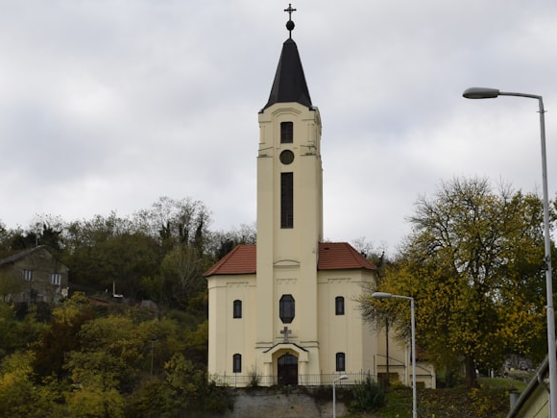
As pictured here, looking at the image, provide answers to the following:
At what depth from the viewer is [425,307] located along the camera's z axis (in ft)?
196

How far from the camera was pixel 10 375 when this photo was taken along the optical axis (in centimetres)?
6905

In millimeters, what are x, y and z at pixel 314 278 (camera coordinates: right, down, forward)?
(2384, 4587, 77035)

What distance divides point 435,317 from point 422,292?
147cm

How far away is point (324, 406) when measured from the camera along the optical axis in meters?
69.7

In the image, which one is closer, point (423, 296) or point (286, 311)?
point (423, 296)

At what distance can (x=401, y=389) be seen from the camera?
236 feet

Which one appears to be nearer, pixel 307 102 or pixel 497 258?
pixel 497 258

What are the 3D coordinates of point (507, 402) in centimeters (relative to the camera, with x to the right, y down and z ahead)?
(1231, 1039, 6278)

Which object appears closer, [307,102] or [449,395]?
[449,395]

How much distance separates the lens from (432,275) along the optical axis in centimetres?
6093

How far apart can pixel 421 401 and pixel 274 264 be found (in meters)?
17.0

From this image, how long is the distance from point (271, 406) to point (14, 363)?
1692 centimetres

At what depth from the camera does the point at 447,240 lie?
204 ft

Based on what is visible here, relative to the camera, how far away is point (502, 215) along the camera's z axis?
6113 cm

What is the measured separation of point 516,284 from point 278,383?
20.1 metres

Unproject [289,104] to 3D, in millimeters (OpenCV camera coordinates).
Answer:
(743, -7132, 79488)

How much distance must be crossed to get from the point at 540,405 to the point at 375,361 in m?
44.0

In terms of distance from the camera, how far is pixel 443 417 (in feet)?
200

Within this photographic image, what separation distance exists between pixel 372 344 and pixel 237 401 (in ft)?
35.5

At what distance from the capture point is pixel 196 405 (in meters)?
69.6
